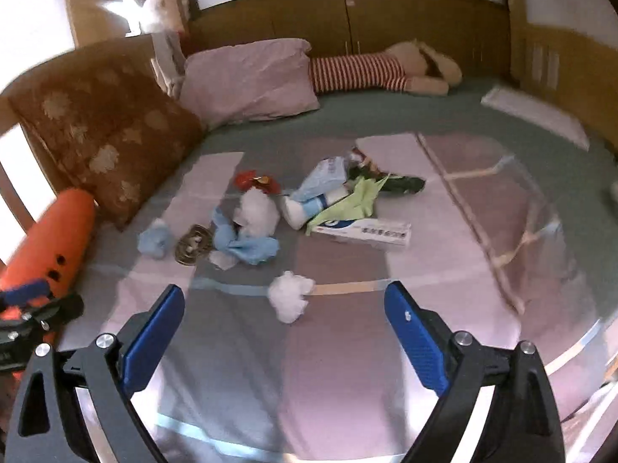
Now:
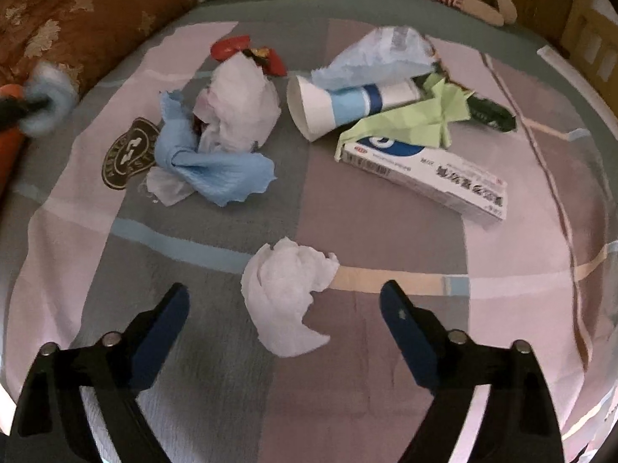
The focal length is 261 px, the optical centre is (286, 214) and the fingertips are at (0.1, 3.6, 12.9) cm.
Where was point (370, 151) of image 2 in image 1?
[325, 229]
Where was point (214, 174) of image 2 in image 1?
[248, 250]
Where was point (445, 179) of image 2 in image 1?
[367, 233]
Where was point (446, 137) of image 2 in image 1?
[367, 211]
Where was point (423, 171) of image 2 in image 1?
[354, 232]
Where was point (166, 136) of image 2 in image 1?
[219, 234]
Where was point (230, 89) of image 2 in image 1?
[251, 207]
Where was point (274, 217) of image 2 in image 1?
[282, 266]
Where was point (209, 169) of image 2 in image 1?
[245, 247]
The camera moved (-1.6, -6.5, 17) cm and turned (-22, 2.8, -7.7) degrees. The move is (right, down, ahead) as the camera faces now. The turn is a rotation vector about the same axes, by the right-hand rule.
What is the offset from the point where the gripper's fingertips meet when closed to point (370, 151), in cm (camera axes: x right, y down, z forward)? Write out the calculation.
Same point in image 1: (325, 229)
Lens distortion: too large to triangulate
Estimated depth ~ 17.0 cm
Right of the camera ~ 5.8 cm
Down from the camera ~ -4.3 cm
From the fingertips = (right, down, depth) - fingertips = (5.8, -4.3, 17.0) - (0.1, 3.6, 12.9) = (5.7, -7.9, 4.1) cm
Is that point where the fingertips would close? no
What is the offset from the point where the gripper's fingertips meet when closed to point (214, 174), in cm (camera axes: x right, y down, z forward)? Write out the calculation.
Same point in image 1: (248, 250)
Lens distortion: too large to triangulate
Estimated depth ~ 15.7 cm
Right of the camera ~ -4.5 cm
Down from the camera ~ -2.5 cm
From the fingertips = (right, down, depth) - fingertips = (-4.5, -2.5, 15.7) - (0.1, 3.6, 12.9) = (-4.6, -6.1, 2.8) cm
Is that point where the fingertips would close? no
